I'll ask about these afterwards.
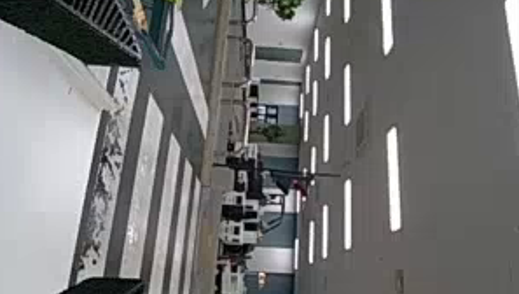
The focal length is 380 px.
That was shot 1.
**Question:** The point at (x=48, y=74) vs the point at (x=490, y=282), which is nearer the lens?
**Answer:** The point at (x=48, y=74)

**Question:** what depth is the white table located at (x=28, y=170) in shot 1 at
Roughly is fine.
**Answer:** 0.6 meters

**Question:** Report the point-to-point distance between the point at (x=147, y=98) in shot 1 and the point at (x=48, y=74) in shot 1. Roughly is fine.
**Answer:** 3.0 meters

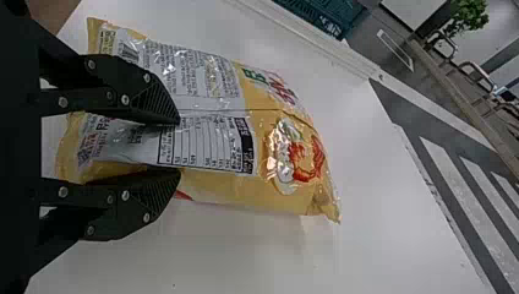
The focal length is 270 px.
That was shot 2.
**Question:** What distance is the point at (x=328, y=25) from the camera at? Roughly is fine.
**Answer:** 0.6 meters

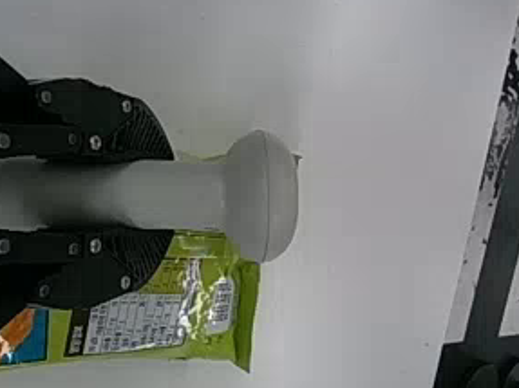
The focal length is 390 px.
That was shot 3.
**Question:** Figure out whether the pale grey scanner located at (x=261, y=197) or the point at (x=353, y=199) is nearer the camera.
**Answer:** The pale grey scanner located at (x=261, y=197)

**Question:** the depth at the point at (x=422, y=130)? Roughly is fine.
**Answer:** 0.4 meters

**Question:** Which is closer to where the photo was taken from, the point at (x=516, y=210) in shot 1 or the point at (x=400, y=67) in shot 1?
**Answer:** The point at (x=516, y=210) in shot 1

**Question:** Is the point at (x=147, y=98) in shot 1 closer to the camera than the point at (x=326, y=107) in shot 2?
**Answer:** No

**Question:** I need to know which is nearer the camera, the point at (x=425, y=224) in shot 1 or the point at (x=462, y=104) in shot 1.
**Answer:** The point at (x=462, y=104) in shot 1

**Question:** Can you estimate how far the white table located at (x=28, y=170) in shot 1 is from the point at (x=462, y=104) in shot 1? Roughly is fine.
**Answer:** 3.2 meters

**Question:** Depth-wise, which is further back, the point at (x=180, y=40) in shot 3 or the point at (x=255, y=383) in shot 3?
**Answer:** The point at (x=255, y=383) in shot 3

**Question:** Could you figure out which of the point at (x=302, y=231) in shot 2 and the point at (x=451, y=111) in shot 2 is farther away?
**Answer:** The point at (x=451, y=111) in shot 2

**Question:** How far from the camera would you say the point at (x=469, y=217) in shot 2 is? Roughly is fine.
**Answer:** 2.5 meters

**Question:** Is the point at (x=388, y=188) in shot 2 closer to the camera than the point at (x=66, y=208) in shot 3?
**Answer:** No

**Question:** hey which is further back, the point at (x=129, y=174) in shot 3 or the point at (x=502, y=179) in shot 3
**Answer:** The point at (x=502, y=179) in shot 3

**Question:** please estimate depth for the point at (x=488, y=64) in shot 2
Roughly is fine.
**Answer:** 10.3 meters

